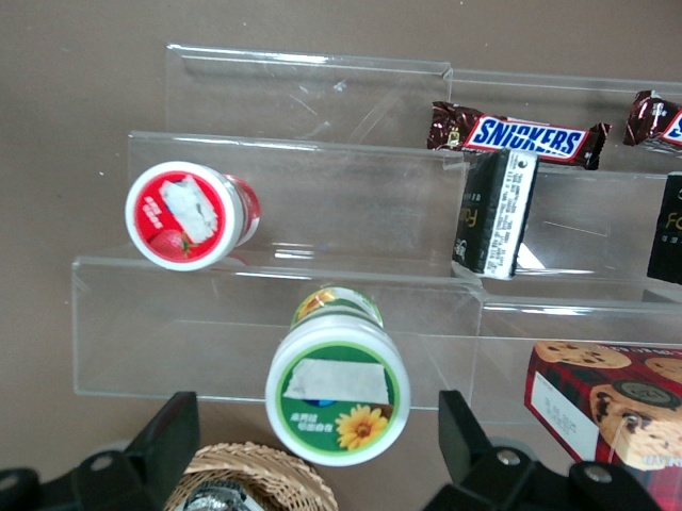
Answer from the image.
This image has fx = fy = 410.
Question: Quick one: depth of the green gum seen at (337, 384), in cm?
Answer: 15.0

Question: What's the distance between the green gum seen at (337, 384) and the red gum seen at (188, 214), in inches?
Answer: 4.4

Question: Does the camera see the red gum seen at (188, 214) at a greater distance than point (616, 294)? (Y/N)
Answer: N.

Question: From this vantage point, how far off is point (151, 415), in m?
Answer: 0.391

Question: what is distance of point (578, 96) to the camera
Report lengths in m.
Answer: 0.364

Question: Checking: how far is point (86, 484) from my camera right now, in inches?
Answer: 3.5

